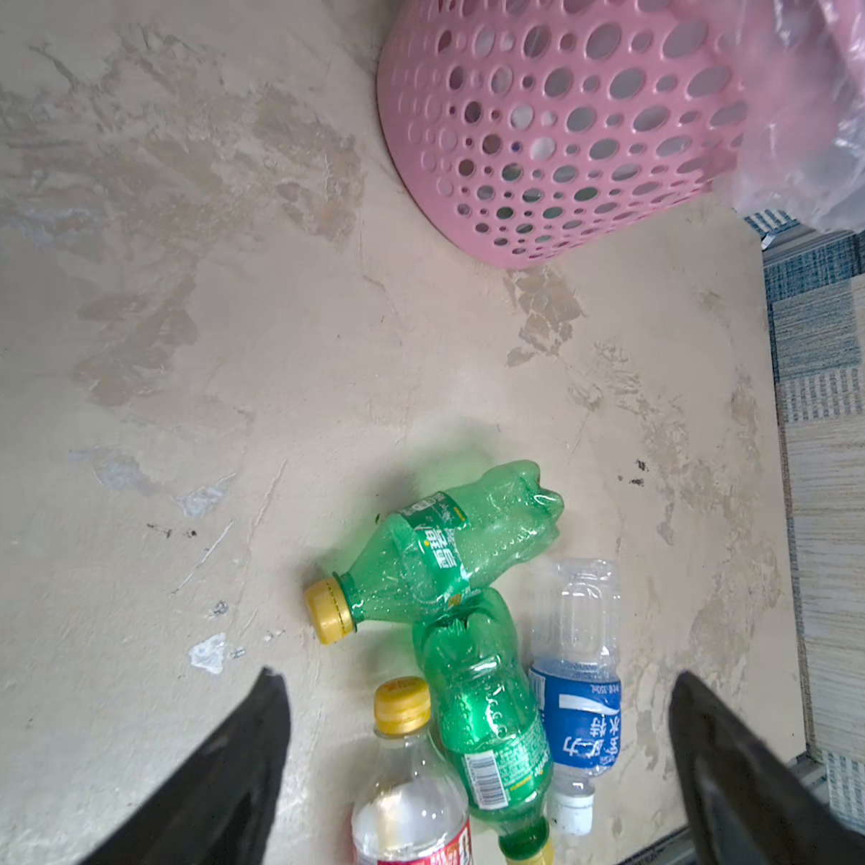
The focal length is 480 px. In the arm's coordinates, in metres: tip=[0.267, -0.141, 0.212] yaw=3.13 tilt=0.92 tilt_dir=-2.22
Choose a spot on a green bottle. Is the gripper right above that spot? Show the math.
Green bottle: pixel (489, 722)
Where the gripper would land: (228, 602)
Offset right in the image ~ 0.126 m
Offset up in the image ~ -0.064 m
Image right, in the arm's axes = (cos(yaw), sin(yaw)) = (cos(3.13), sin(3.13)) = (-1.000, 0.012)
Image up, in the arm's axes = (-sin(yaw), cos(yaw)) = (-0.012, -1.000)
Move = offset right * image right + offset up * image up = 0.126 * (-1.000, 0.012) + (-0.064) * (-0.012, -1.000) = (-0.125, 0.066) m
Target = tip + move = (0.267, -0.141) + (-0.125, 0.066) = (0.142, -0.075) m
Distance to move = sqrt((-0.125)**2 + 0.066**2) = 0.141 m
Lined up (within 0.02 m)? 0.141 >= 0.02, so no
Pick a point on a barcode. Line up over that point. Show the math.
Barcode: pixel (489, 794)
Where the gripper would land: (228, 602)
Offset right in the image ~ 0.131 m
Offset up in the image ~ -0.100 m
Image right, in the arm's axes = (cos(yaw), sin(yaw)) = (cos(3.13), sin(3.13)) = (-1.000, 0.012)
Image up, in the arm's axes = (-sin(yaw), cos(yaw)) = (-0.012, -1.000)
Move = offset right * image right + offset up * image up = 0.131 * (-1.000, 0.012) + (-0.100) * (-0.012, -1.000) = (-0.130, 0.102) m
Target = tip + move = (0.267, -0.141) + (-0.130, 0.102) = (0.137, -0.039) m
Distance to move = sqrt((-0.130)**2 + 0.102**2) = 0.165 m
Lined up already (within 0.02 m)? 0.165 >= 0.02, so no
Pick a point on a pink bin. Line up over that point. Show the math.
Pink bin: pixel (566, 112)
Where the gripper would land: (228, 602)
Offset right in the image ~ 0.098 m
Offset up in the image ~ 0.224 m
Image right, in the arm's axes = (cos(yaw), sin(yaw)) = (cos(3.13), sin(3.13)) = (-1.000, 0.012)
Image up, in the arm's axes = (-sin(yaw), cos(yaw)) = (-0.012, -1.000)
Move = offset right * image right + offset up * image up = 0.098 * (-1.000, 0.012) + 0.224 * (-0.012, -1.000) = (-0.101, -0.223) m
Target = tip + move = (0.267, -0.141) + (-0.101, -0.223) = (0.166, -0.364) m
Distance to move = sqrt((-0.101)**2 + (-0.223)**2) = 0.245 m
Lined up already (within 0.02 m)? 0.245 >= 0.02, so no
